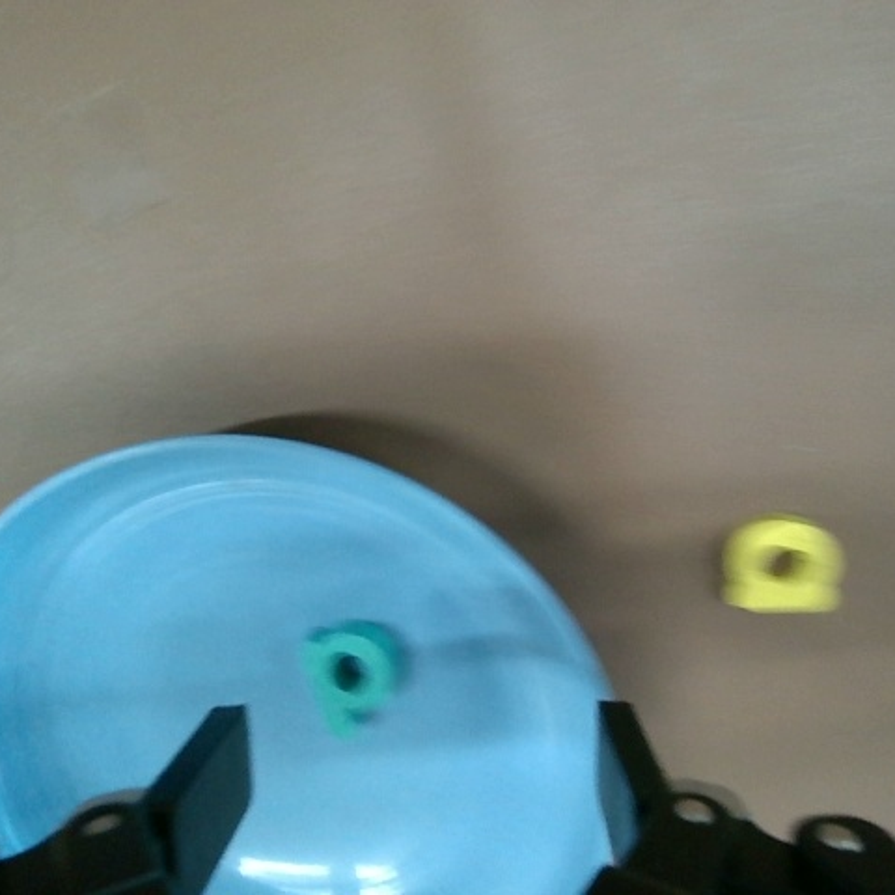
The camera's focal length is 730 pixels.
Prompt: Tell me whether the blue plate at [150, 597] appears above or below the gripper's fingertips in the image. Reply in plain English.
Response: The blue plate at [150, 597] appears above the gripper's fingertips in the image.

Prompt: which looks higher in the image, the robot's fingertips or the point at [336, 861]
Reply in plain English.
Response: The robot's fingertips are higher in the image.

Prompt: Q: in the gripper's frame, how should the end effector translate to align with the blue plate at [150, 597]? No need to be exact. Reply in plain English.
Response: Slide 3 inches to the left and 1 inch up.

